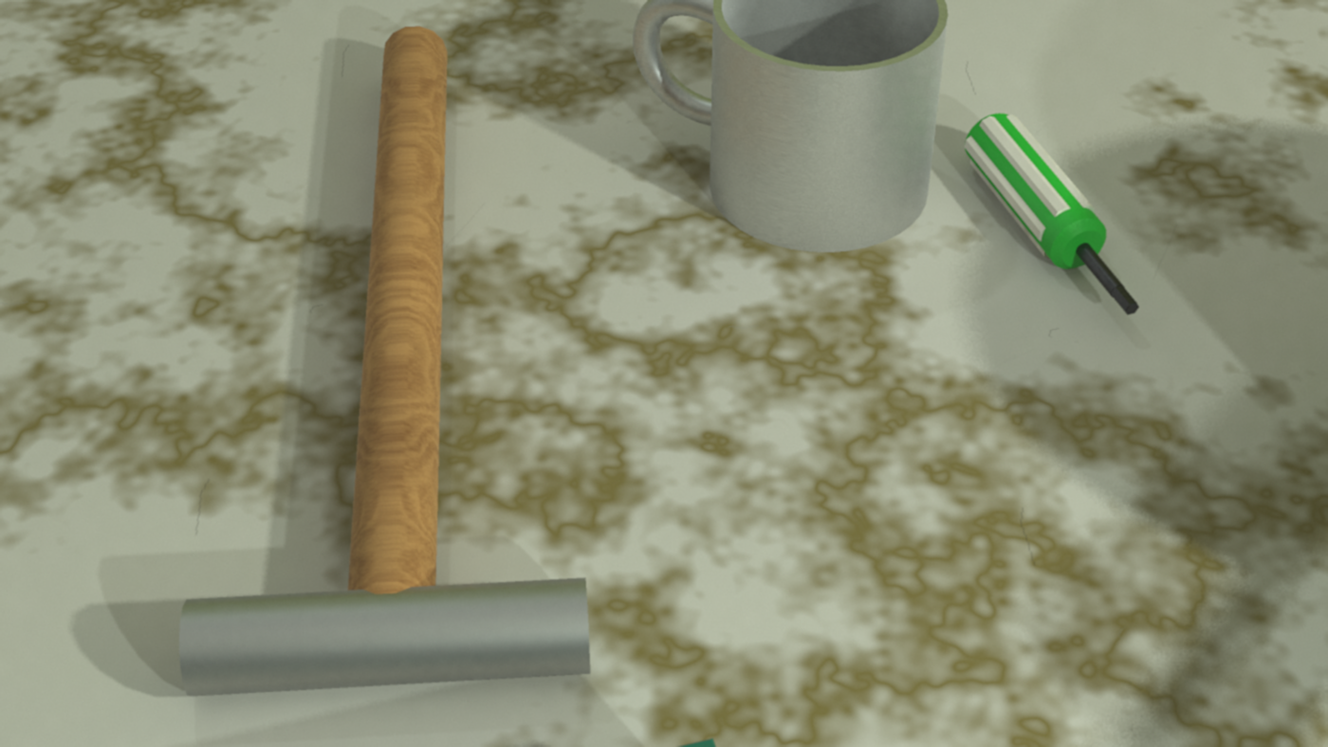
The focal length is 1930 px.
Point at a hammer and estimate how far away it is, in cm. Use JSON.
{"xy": [394, 476], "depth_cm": 56.3}
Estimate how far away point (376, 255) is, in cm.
64.8
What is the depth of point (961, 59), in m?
0.778
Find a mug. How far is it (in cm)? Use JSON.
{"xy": [811, 121], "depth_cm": 64.8}
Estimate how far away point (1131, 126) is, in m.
0.742
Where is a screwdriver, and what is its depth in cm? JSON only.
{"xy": [1042, 199], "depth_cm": 67.3}
